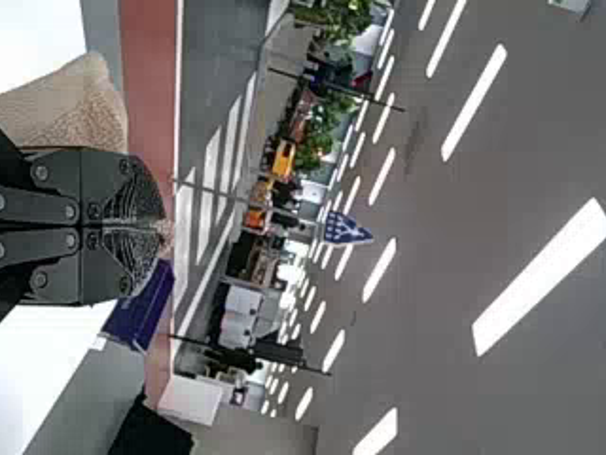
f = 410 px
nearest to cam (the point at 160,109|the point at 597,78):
the point at 597,78
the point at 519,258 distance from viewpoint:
2.69 meters
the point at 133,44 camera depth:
2.55 meters
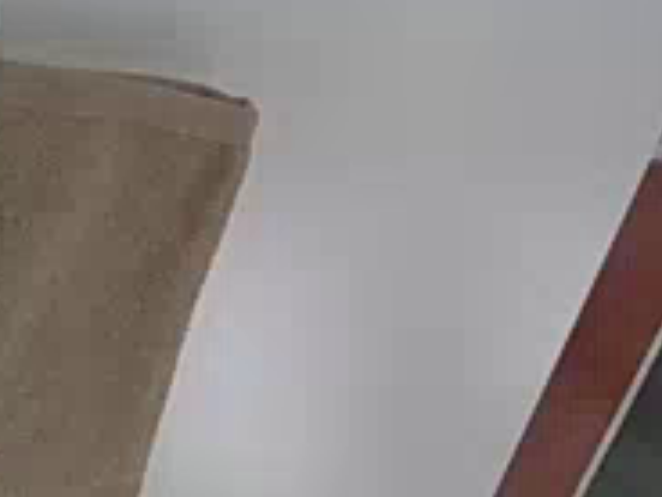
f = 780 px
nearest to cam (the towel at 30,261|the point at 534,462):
the towel at 30,261
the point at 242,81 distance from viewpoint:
0.35 meters
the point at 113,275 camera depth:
0.33 meters
